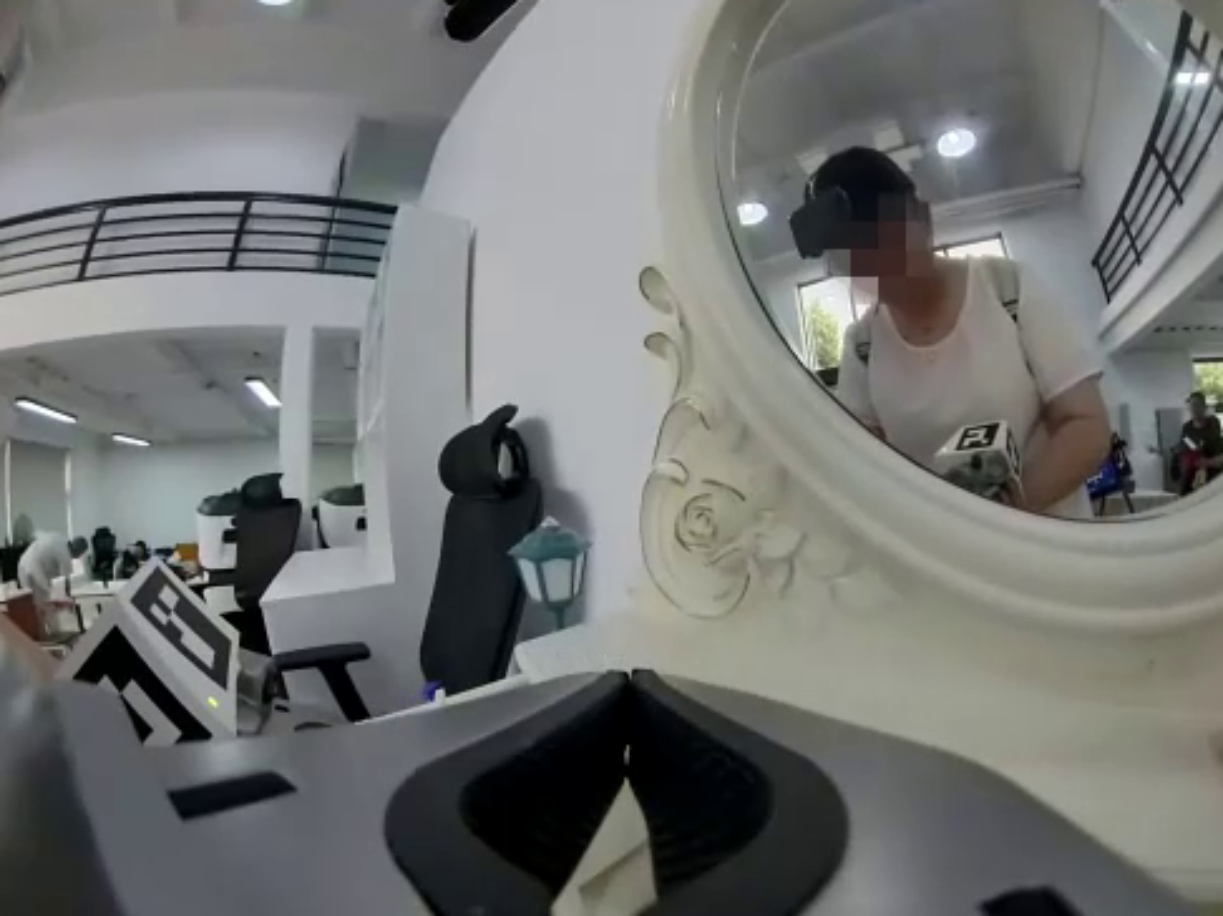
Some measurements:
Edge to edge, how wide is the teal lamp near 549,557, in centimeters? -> roughly 7.8 cm
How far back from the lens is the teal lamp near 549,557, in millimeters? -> roughly 345 mm
